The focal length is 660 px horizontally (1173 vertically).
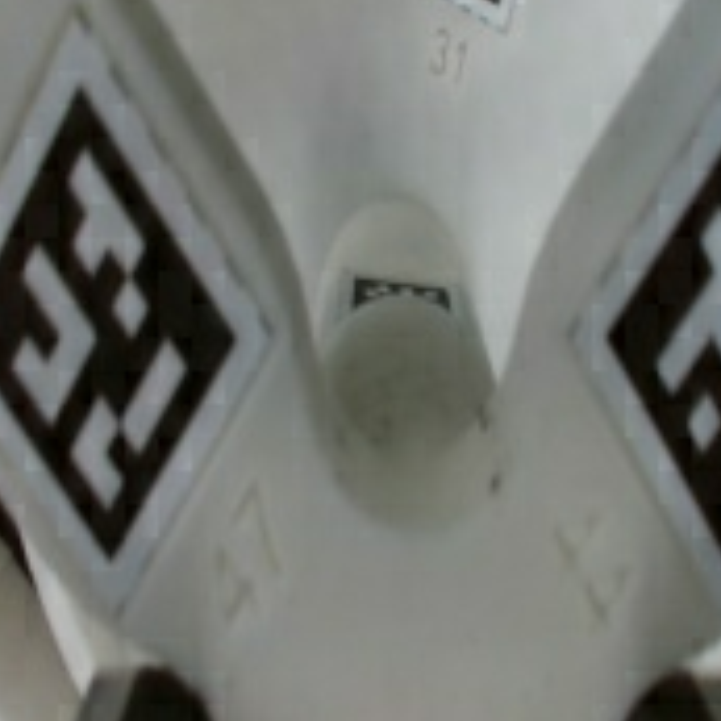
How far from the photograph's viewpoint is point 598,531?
0.219 ft

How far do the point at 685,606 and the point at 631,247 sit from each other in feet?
0.08

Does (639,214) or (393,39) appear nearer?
(639,214)

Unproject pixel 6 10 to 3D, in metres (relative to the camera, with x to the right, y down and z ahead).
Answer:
(-0.030, -0.017, 0.057)

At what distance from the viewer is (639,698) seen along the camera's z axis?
0.234ft

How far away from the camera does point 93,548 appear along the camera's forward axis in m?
0.07

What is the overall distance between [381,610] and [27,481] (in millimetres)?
36

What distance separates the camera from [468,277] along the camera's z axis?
17.3cm

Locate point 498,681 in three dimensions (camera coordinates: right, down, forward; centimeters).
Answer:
(1.5, 1.9, 7.1)

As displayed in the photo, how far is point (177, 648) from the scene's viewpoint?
0.230 feet

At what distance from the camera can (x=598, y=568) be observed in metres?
0.07

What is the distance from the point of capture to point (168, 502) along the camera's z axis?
0.218 ft

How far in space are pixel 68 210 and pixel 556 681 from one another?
0.06 metres

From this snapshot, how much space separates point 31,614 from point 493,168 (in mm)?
143

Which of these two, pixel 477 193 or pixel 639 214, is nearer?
pixel 639 214

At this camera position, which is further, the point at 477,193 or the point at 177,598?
the point at 477,193

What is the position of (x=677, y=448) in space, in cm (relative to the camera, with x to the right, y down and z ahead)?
(3.1, 0.5, 6.4)

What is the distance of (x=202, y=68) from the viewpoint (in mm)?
165

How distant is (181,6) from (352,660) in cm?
12.1

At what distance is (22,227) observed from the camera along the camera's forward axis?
60 millimetres

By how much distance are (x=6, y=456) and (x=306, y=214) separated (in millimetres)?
112
